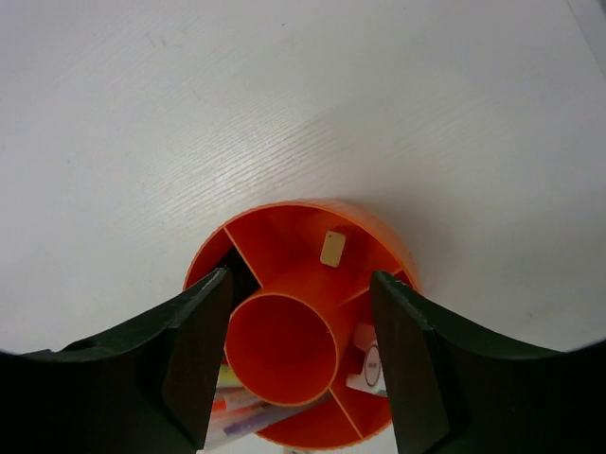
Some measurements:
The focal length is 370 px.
### The point at 189,126 is how far from the point at 361,409?
[1] 0.25 m
[2] 0.37 m
[1]

### Find the distance between the point at 174,268 and the camera.
[1] 0.61 m
[2] 0.19 m
[3] 0.34 m
[4] 1.08 m
[3]

### distance from camera to the point at 189,126?
[1] 0.32 m
[2] 0.18 m
[1]

### what depth is the point at 576,178 at
[1] 0.09 m
[2] 0.24 m
[3] 0.15 m
[2]

